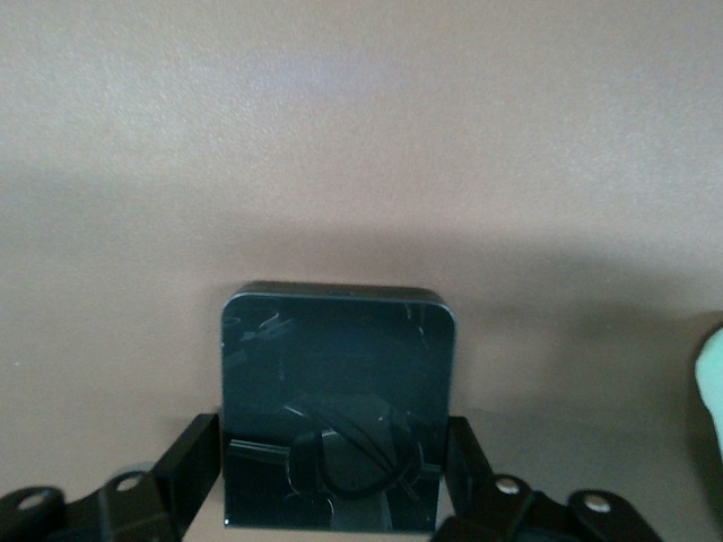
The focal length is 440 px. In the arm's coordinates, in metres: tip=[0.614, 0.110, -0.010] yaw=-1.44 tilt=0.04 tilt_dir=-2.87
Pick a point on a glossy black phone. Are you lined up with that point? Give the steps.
Glossy black phone: at (337, 408)
Where the gripper would land: (335, 431)
Offset right in the picture ≈ 0.003 m
Offset up in the picture ≈ 0.022 m
Picture right, in the arm's axes = (cos(yaw), sin(yaw)) = (cos(-1.44), sin(-1.44)) = (0.130, -0.991)
Picture up, in the arm's axes = (-sin(yaw), cos(yaw)) = (0.991, 0.130)
Move = offset right × picture right + offset up × picture up = 0.003 × (0.130, -0.991) + 0.022 × (0.991, 0.130) = (0.022, 0.000) m
Goal = tip + move = (0.614, 0.110) + (0.022, 0.000) = (0.636, 0.110) m
Length of the move = √(0.022² + 0.000²) = 0.022 m
Lined up (within 0.02 m)? 0.022 ≥ 0.02, so no
